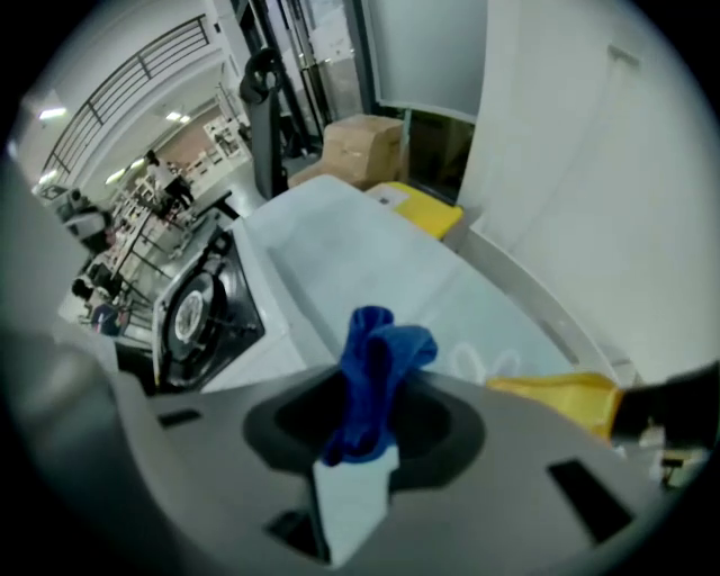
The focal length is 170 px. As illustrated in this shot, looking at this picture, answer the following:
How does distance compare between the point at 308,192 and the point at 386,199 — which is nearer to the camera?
the point at 308,192

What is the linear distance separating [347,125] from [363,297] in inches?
45.29

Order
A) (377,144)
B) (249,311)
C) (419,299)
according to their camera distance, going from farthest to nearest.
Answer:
(377,144)
(419,299)
(249,311)

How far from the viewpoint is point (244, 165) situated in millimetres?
2869

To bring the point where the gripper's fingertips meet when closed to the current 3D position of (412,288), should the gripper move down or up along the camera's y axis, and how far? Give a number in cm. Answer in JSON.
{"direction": "up", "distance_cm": 4.3}

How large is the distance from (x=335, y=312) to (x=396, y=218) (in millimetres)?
197

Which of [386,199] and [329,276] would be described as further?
[386,199]

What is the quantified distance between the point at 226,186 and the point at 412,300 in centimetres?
397.9

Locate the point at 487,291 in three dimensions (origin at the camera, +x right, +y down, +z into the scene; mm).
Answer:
(171, 15, 205)

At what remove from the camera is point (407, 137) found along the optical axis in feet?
1.859

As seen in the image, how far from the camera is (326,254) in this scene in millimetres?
278

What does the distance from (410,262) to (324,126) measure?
229.6 centimetres

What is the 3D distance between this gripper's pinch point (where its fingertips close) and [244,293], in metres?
0.138

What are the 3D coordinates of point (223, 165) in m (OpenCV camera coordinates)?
(-3.537, -2.889, 3.018)

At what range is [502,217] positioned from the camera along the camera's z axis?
22.07 inches

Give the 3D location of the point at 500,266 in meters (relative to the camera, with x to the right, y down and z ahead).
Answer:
(0.521, -0.057, 0.549)

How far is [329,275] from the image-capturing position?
25.7 cm

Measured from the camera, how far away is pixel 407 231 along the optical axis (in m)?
0.277

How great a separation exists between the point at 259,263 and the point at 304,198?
265 millimetres

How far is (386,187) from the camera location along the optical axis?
644mm

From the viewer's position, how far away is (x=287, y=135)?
2075 millimetres

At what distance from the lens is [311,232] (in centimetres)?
31.1

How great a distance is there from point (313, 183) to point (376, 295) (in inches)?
14.38

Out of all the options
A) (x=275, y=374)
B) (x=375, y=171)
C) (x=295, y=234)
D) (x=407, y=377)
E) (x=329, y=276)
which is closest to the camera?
(x=407, y=377)

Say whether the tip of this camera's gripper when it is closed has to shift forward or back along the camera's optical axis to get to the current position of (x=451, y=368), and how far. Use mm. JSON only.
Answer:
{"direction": "forward", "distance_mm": 64}

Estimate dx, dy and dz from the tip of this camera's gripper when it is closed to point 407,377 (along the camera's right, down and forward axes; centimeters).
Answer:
(3.1, 0.1, -2.0)

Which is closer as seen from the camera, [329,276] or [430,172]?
[329,276]
